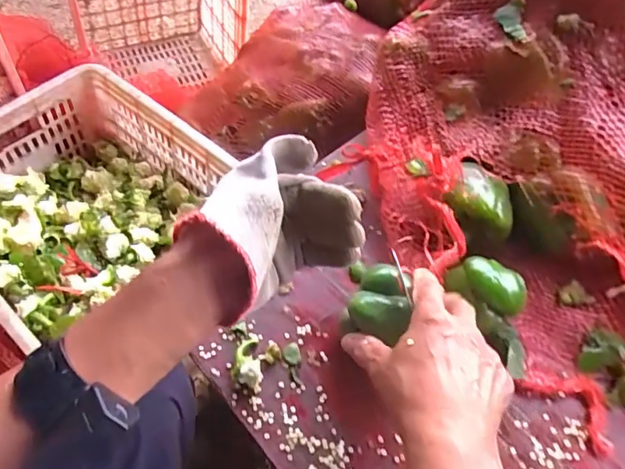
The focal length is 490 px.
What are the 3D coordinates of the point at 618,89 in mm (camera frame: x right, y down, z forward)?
(298, -148, 525)

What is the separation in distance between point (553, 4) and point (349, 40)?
31.4 centimetres

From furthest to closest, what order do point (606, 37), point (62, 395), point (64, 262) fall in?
point (64, 262) > point (606, 37) > point (62, 395)

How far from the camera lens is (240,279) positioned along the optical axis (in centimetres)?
31.8

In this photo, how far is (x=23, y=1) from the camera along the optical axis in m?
1.301

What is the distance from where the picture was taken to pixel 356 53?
2.563 feet

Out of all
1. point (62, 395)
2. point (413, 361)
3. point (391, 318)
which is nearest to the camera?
point (62, 395)

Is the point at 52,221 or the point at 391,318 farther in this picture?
the point at 52,221

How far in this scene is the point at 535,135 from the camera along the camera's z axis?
1.763 feet

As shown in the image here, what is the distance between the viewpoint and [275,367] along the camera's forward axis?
1.567ft

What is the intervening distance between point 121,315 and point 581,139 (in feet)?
1.486

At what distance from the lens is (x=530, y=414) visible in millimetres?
484

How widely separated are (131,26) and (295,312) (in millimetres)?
999

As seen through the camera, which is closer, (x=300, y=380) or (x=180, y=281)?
(x=180, y=281)

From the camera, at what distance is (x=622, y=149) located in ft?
1.620

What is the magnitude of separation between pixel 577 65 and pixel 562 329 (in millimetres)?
267

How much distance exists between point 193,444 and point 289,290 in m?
0.407

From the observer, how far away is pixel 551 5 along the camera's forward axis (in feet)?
1.788

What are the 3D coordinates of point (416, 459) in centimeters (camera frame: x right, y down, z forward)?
(5.8, 13.1, 32.4)

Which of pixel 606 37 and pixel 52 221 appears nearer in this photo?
pixel 606 37

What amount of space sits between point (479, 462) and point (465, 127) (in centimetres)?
36.7

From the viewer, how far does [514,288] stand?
0.484 meters

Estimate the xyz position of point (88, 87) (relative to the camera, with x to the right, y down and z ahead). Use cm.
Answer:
(-38.8, -25.3, 77.5)
